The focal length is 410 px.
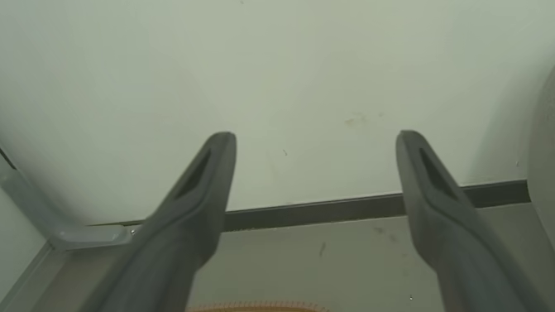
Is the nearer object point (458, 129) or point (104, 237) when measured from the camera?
point (458, 129)

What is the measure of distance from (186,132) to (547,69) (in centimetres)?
56.6

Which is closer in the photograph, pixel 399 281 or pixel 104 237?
pixel 399 281

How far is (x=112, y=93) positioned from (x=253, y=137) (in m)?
0.239

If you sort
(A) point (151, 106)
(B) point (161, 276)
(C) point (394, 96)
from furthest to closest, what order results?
(A) point (151, 106) → (C) point (394, 96) → (B) point (161, 276)

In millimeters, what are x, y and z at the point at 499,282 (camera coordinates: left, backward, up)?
(-38, -66, -22)

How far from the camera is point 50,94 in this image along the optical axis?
2.402 ft

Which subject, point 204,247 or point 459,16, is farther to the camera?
point 459,16

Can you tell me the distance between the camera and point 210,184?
96 mm

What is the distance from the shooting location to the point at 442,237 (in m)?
0.078

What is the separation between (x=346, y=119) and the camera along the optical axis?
0.633 meters

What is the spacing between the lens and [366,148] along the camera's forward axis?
660mm

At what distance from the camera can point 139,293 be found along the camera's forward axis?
0.072m

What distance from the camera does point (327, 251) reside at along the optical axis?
732mm

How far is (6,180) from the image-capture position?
81.5 centimetres

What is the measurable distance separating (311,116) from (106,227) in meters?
0.501

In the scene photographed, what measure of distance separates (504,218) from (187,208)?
68.7 cm

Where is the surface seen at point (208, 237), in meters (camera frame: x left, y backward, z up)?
(0.015, -0.094, -0.018)

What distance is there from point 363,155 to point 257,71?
0.220 meters

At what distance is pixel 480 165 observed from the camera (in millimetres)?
628

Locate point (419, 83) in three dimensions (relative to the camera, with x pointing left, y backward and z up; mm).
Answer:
(-205, -566, 105)

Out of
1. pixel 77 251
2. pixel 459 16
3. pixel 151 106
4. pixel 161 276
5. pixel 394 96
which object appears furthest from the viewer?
pixel 77 251

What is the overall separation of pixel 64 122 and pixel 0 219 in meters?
0.222
